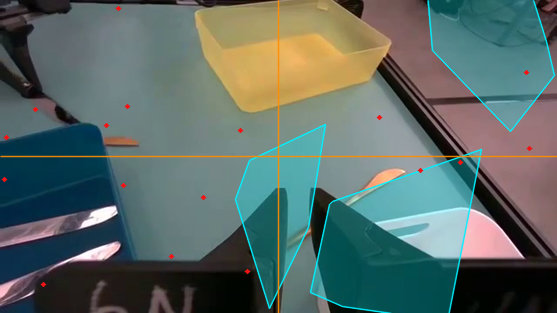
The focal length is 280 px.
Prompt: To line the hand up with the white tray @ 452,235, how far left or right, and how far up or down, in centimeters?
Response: Right: 13.5 cm; down: 8.9 cm.

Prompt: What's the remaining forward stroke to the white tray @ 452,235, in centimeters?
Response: ~9.8 cm.

